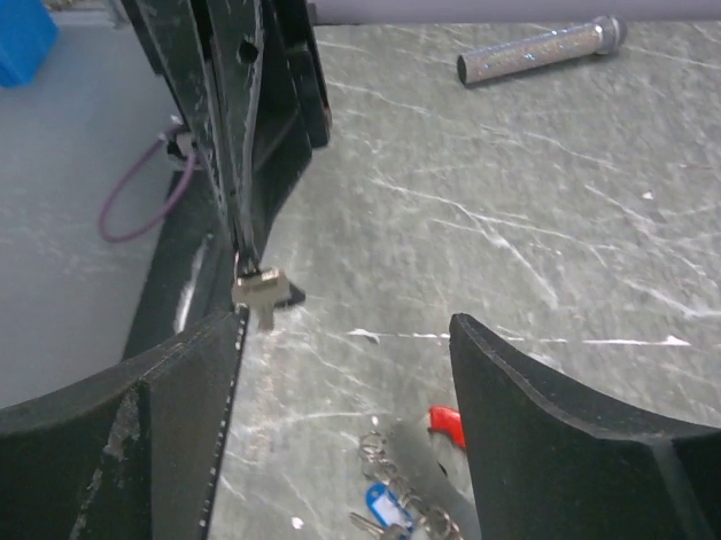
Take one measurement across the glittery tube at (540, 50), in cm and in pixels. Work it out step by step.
True span ≈ 23.2 cm
Opposite edges: (457, 72), (626, 29)
Span in the image = √((626 - 457)² + (72 - 29)²) = 174 px
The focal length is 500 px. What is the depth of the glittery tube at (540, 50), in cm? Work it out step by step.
Distance from the camera = focal length · true span / span in the image = 500 · 23.2 / 174 = 66.7 cm
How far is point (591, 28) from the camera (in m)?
0.658
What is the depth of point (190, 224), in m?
0.575
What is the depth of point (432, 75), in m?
0.690
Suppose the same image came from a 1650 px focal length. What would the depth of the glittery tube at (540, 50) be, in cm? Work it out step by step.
Distance from the camera = focal length · true span / span in the image = 1650 · 23.2 / 174 = 220.0 cm
